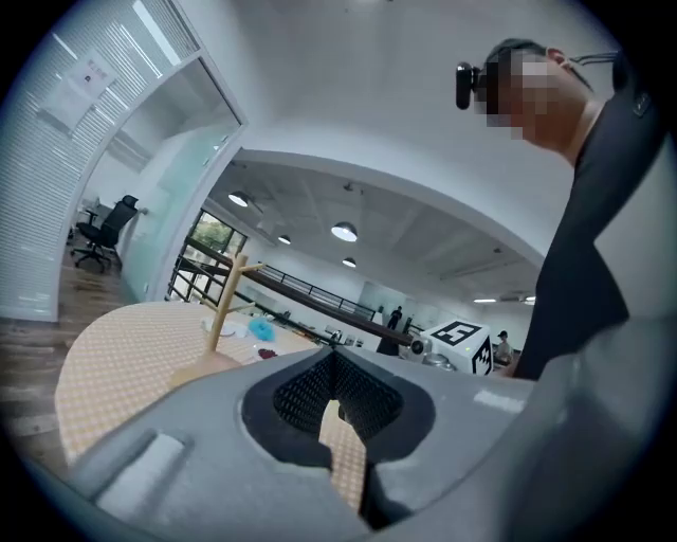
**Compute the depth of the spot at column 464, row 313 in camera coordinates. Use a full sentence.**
The distance between the lens and the spot at column 464, row 313 is 5.73 m.

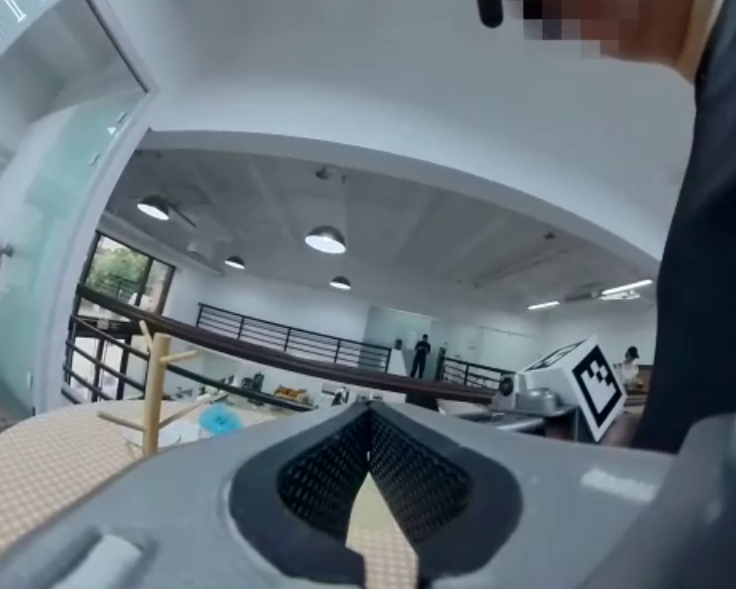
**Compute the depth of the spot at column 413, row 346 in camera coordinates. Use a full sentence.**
The distance between the lens and the spot at column 413, row 346 is 6.91 m.

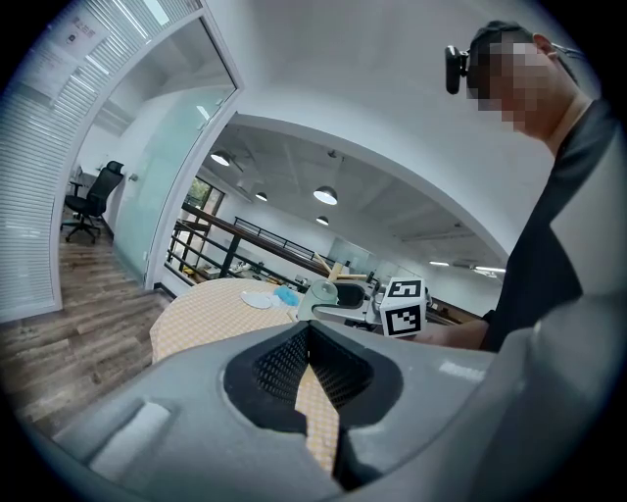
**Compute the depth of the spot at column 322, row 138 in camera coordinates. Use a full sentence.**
The distance between the lens and the spot at column 322, row 138 is 1.29 m.

